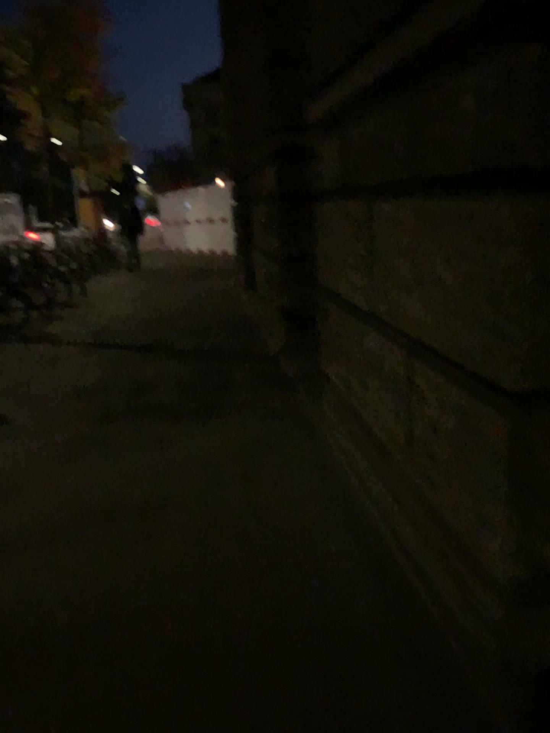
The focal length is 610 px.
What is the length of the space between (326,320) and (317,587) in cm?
162

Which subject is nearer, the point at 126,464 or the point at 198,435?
the point at 126,464

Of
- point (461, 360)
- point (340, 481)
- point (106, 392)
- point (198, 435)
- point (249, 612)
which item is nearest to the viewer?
point (461, 360)

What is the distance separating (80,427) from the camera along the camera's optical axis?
3.99 metres

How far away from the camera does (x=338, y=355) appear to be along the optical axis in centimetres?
318

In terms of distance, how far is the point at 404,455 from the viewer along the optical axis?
226 cm

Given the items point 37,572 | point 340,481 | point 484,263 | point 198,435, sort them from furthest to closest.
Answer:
point 198,435
point 340,481
point 37,572
point 484,263

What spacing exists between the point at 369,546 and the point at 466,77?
5.45ft

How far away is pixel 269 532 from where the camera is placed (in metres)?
2.52

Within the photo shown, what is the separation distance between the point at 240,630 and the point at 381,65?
6.22ft

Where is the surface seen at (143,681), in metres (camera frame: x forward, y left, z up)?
(1.77, 0.38, -0.93)

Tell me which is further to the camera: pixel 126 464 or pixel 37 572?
pixel 126 464

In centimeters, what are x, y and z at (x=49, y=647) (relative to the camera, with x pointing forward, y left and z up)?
(195, 71, -92)

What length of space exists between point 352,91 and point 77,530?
217 cm

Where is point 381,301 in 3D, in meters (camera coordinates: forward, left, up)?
(2.37, -0.41, 0.22)

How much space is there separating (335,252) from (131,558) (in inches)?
66.9

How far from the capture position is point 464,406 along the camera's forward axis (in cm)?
169

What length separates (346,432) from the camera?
10.3 ft

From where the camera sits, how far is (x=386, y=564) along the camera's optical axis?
225cm

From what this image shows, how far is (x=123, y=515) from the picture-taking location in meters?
2.76

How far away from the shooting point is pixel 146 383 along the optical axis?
4891mm

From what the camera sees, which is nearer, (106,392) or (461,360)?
(461,360)

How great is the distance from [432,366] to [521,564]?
610 millimetres
